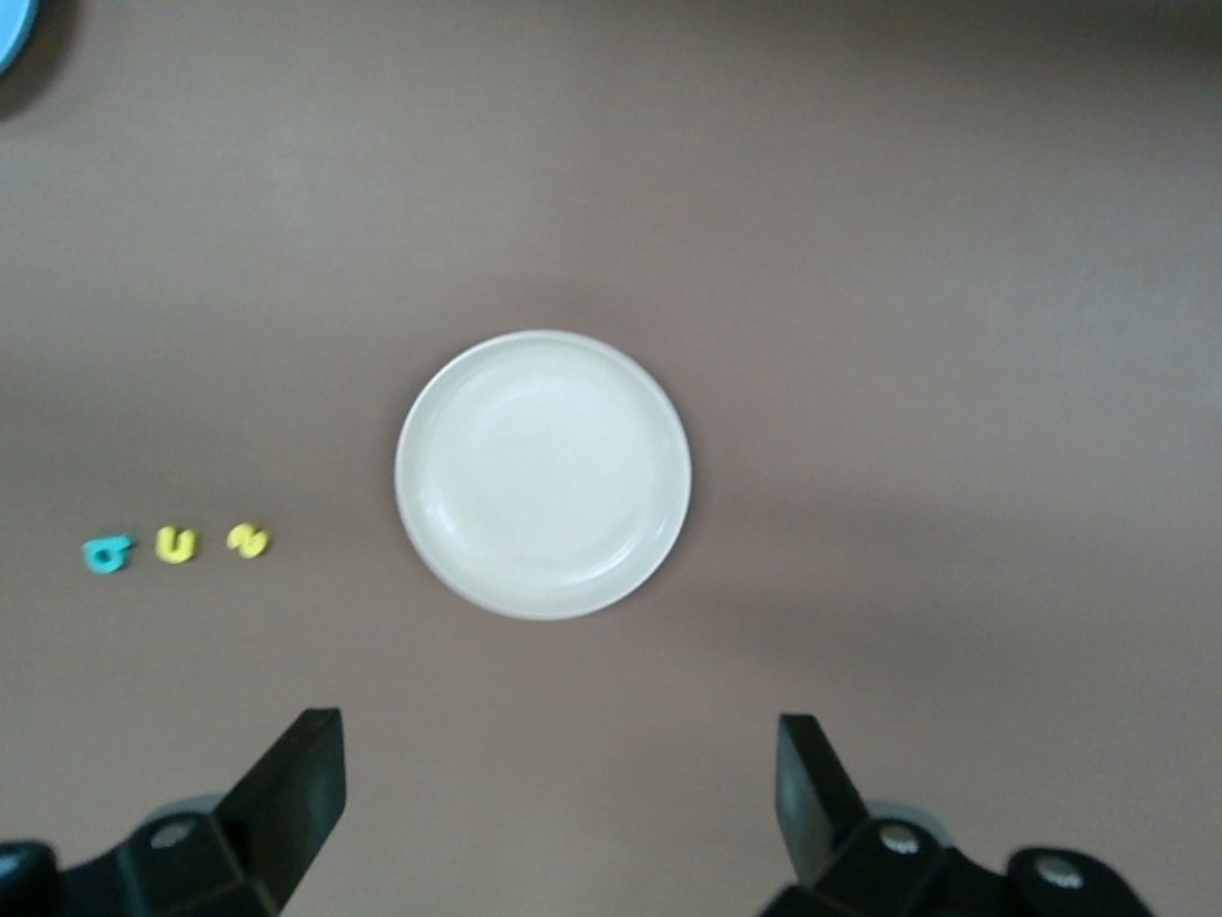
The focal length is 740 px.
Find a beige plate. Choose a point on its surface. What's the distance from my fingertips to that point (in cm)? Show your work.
Where the fingertips would meet: at (567, 731), depth ≈ 16.4 cm
Beige plate: at (541, 476), depth ≈ 52.1 cm
Ahead = object depth - fingertip depth = 52.1 - 16.4 = 35.7 cm
Right of the fingertips ≈ -4.2 cm
Down from the fingertips ≈ -4.9 cm
Distance = √(ahead² + right² + down²) = √(35.7² + (-4.2)² + (-4.9)²) = 36.3 cm
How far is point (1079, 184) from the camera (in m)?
0.48
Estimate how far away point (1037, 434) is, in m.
0.52
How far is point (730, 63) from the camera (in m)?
0.47
